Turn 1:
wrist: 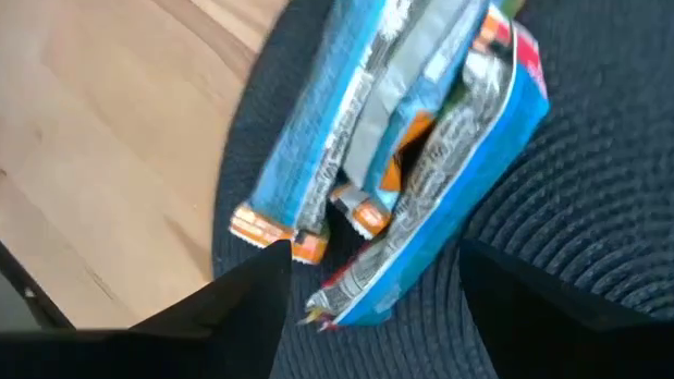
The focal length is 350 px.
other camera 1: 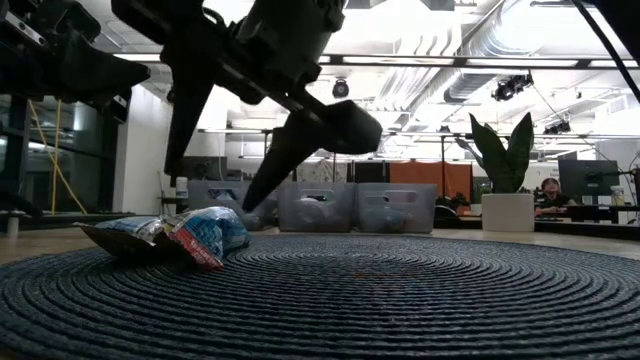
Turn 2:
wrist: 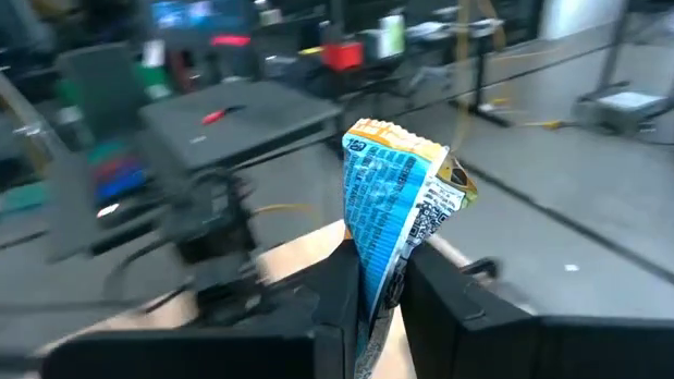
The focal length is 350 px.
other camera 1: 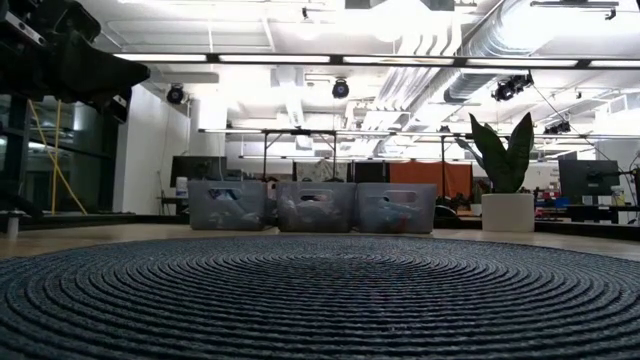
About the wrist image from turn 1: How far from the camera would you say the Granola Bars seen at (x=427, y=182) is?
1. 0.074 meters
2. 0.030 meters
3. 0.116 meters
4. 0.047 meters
3. 0.116 meters

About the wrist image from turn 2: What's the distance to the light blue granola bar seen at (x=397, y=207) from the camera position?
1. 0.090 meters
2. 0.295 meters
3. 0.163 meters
1. 0.090 meters

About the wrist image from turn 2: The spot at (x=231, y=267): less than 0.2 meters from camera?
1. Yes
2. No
2. No

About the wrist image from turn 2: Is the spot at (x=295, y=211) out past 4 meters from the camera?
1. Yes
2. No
2. No

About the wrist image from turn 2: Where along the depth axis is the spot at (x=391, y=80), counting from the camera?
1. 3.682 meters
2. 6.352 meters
1. 3.682 meters

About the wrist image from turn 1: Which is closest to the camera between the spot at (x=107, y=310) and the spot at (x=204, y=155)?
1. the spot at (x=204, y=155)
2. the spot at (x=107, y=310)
1. the spot at (x=204, y=155)

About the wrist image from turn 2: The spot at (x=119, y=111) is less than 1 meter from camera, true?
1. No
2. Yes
1. No

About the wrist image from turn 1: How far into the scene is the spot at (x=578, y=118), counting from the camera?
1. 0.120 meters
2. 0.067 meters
1. 0.120 meters

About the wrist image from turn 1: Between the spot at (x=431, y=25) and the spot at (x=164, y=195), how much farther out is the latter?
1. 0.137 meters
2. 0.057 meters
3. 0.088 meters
3. 0.088 meters

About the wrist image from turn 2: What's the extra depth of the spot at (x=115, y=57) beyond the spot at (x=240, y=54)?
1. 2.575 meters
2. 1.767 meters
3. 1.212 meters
2. 1.767 meters

